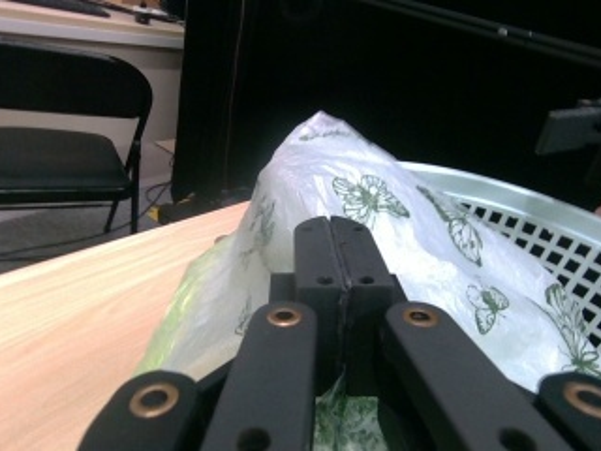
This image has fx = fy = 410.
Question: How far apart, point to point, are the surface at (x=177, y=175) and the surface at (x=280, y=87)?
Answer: about 56.3 cm

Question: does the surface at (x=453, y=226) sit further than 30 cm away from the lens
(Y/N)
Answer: N

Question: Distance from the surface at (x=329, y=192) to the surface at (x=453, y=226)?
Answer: about 4.8 cm

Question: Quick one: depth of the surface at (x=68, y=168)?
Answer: about 111.1 cm

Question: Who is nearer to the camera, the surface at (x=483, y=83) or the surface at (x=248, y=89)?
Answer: the surface at (x=483, y=83)

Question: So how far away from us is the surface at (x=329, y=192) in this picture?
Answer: about 13.6 cm

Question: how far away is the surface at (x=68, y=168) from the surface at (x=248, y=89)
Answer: about 78.2 cm

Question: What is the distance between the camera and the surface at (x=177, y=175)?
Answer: about 170.7 cm

